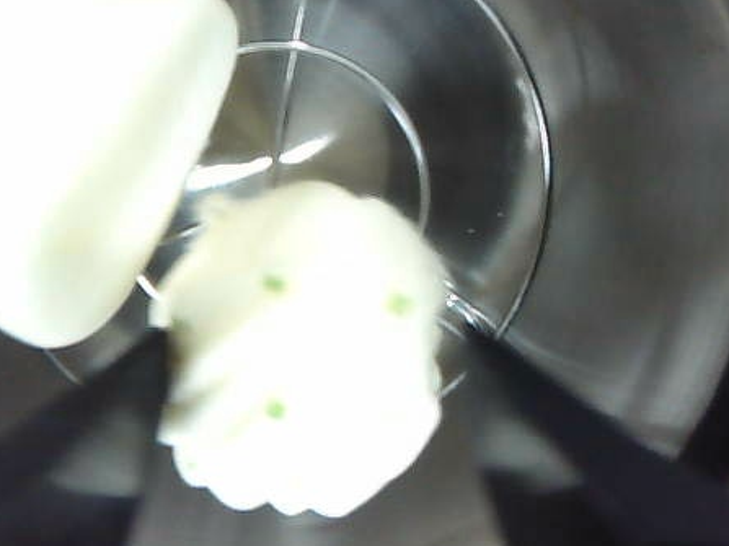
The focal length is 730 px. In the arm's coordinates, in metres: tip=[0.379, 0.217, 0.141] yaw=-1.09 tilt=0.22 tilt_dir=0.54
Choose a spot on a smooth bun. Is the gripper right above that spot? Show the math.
Smooth bun: pixel (43, 127)
Where the gripper would land: (320, 350)
Gap right in the image ≈ -0.036 m
Gap up in the image ≈ 0.039 m
Image right, in the arm's axes = (cos(yaw), sin(yaw)) = (cos(-1.09), sin(-1.09)) = (0.462, -0.887)
Image up, in the arm's axes = (-sin(yaw), cos(yaw)) = (0.887, 0.462)
Move = gap right × image right + gap up × image up = -0.036 × (0.462, -0.887) + 0.039 × (0.887, 0.462) = (0.018, 0.050) m
New position = tip + move = (0.379, 0.217) + (0.018, 0.050) = (0.397, 0.267) m
Distance to move = √(0.018² + 0.050²) = 0.053 m
Lined up (within 0.02 m)? 0.053 ≥ 0.02, so no
